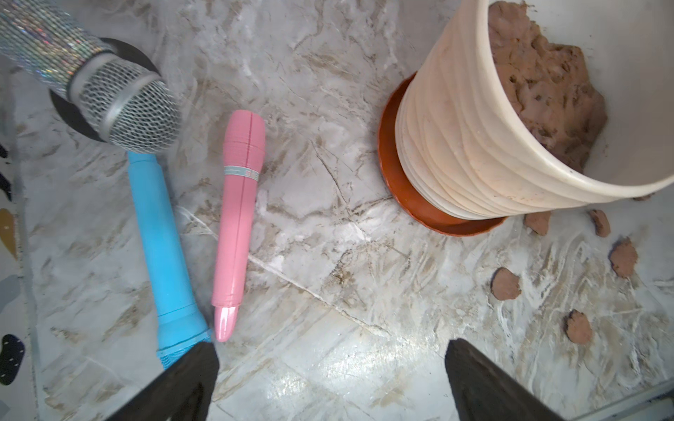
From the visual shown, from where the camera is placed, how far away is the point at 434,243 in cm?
31.7

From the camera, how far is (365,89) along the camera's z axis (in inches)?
12.84

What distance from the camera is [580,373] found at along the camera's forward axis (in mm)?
326

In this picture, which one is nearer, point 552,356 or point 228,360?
point 228,360

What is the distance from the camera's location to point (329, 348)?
28.4 cm

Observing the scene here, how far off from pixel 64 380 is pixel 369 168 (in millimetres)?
404

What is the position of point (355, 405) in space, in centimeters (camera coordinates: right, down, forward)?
(2.8, 20.8, 28.2)

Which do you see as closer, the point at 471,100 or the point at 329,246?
the point at 471,100

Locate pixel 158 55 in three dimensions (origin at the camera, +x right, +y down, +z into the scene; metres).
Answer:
(-0.216, -0.190, 0.292)

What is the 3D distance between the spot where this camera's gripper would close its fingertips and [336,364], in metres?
0.220

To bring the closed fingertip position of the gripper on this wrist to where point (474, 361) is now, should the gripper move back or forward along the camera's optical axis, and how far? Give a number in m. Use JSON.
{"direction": "back", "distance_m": 0.017}

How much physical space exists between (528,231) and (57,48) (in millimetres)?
487

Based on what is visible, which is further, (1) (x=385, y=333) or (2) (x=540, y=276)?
(2) (x=540, y=276)

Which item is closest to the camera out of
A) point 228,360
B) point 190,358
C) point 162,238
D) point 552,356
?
point 190,358

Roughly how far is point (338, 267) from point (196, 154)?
0.217m

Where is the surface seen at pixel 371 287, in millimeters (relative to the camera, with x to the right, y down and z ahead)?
(49, 81, 299)

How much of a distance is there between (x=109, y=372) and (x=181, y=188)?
199 mm

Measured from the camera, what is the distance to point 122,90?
5.23 inches

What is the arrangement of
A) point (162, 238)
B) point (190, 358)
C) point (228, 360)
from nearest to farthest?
point (190, 358)
point (162, 238)
point (228, 360)

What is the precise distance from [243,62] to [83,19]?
190 mm

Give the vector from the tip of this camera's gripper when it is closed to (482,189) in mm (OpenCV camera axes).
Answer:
(131, -74, 110)

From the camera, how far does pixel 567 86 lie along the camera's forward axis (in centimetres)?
23.3

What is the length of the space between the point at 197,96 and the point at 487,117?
31.4 cm

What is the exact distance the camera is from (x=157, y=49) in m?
0.293

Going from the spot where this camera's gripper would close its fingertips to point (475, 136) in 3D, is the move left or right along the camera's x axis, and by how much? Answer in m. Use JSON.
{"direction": "right", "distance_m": 0.105}

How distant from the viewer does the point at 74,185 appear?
26.6cm

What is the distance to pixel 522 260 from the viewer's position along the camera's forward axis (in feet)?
1.087
